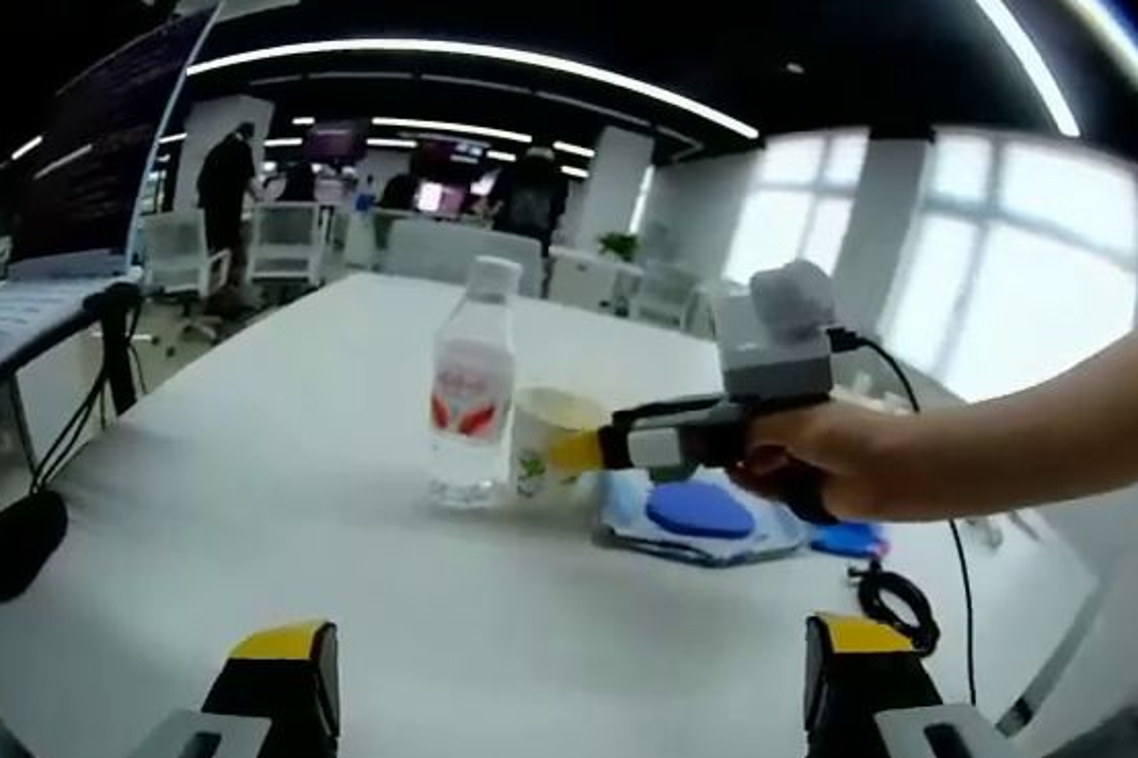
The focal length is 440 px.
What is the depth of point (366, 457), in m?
0.343
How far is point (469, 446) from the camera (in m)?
0.288
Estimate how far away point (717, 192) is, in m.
4.331
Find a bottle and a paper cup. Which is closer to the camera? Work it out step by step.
Bottle: pixel (471, 346), depth: about 26.0 cm
Paper cup: pixel (549, 415), depth: about 32.2 cm
Depths: 26.0 < 32.2
Answer: bottle
